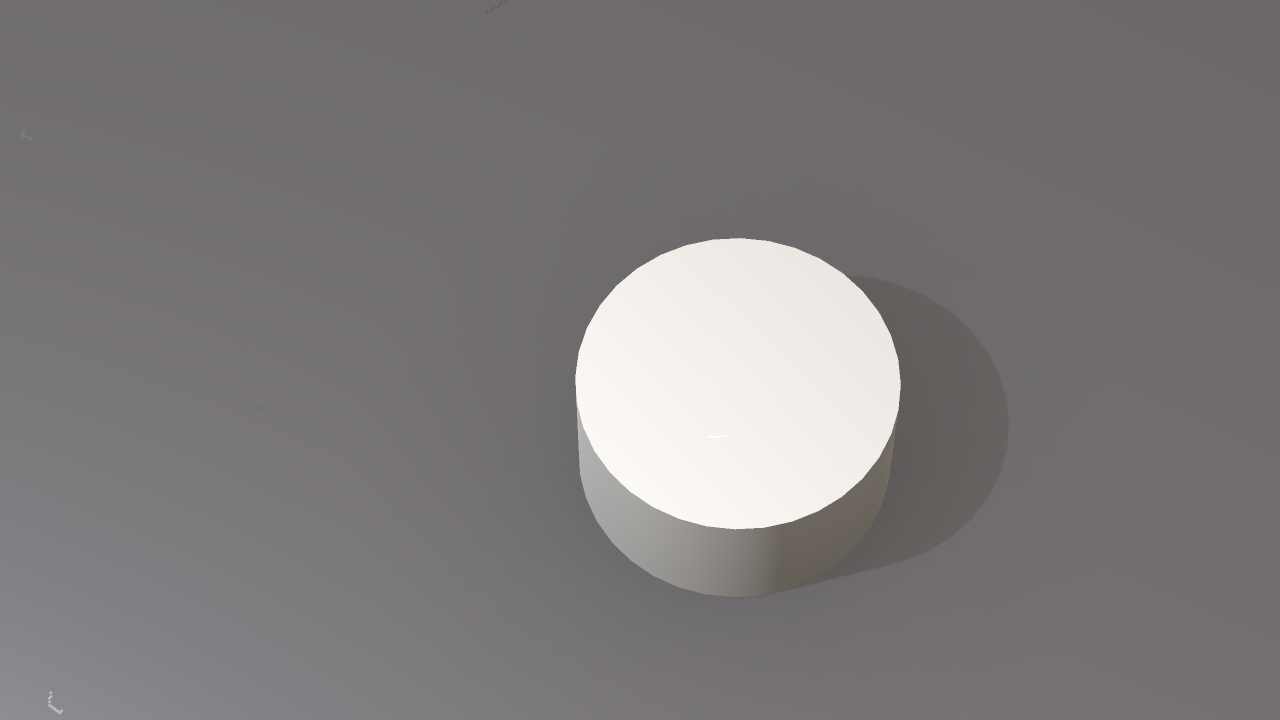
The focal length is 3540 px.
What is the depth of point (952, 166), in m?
0.620
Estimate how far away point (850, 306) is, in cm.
57.6
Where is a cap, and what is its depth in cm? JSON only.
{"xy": [736, 416], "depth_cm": 56.8}
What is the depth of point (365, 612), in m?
0.582
